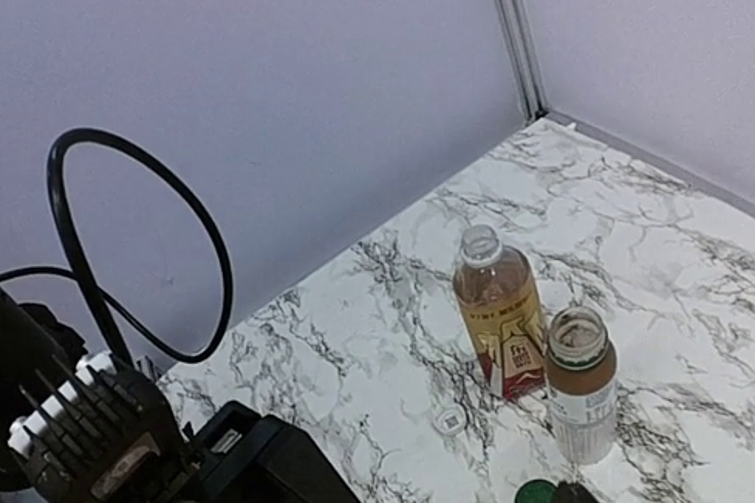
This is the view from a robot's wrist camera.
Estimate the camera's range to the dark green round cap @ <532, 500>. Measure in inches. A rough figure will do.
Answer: 16in
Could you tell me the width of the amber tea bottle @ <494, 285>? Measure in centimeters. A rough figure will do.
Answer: 6cm
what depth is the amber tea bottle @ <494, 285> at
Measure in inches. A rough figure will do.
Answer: 16in
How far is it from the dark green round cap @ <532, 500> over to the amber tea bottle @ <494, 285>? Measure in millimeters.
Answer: 185mm
